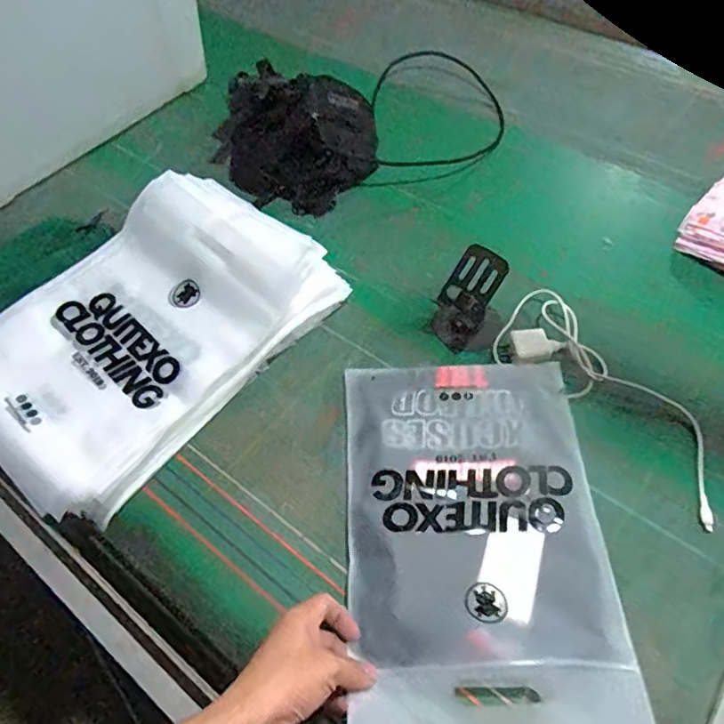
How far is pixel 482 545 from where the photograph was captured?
531mm

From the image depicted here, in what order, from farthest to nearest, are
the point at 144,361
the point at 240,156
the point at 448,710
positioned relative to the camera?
the point at 240,156, the point at 144,361, the point at 448,710

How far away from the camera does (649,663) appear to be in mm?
484

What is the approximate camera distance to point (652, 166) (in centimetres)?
86.3

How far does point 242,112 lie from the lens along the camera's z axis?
0.945m

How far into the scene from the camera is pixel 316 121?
87.5 cm

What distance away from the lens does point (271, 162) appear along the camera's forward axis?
2.926 feet

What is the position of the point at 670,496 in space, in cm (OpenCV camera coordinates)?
(30.8, 13.5, 56.8)

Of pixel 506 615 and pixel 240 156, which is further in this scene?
pixel 240 156

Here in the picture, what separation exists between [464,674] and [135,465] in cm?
36.8

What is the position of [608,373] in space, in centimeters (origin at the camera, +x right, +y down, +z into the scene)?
(28.5, 1.3, 65.6)

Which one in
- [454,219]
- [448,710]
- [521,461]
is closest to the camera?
[448,710]

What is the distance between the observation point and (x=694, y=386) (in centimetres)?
64.1

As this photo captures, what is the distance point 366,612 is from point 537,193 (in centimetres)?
64.4

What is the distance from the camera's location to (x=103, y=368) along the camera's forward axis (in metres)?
0.648

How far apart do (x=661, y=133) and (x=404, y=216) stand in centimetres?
48.6

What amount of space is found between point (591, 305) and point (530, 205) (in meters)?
0.196

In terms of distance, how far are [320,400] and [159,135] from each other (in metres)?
0.636

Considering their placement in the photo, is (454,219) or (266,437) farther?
(454,219)

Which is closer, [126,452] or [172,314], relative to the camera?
[126,452]

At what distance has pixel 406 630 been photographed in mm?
491

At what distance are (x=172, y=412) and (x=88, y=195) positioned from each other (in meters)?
0.551

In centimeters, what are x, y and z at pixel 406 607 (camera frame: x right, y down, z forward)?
(4.0, 21.6, 50.1)
